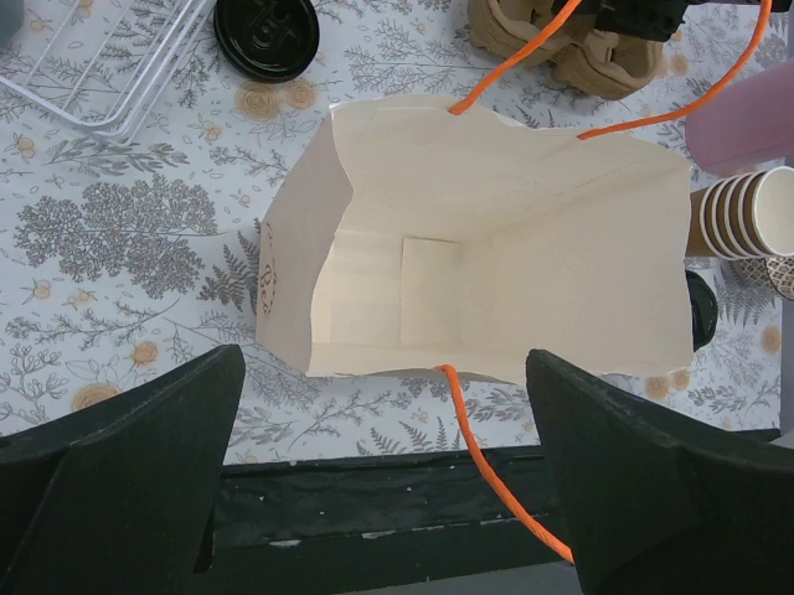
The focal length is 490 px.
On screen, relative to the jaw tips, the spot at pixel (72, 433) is lower.
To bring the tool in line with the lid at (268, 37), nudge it left.
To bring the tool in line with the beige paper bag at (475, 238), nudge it right.
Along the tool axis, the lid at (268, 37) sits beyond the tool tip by 37.5 cm.
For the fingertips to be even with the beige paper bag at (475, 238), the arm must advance 27.5 cm.
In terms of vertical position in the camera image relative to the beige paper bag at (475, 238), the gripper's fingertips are further down.
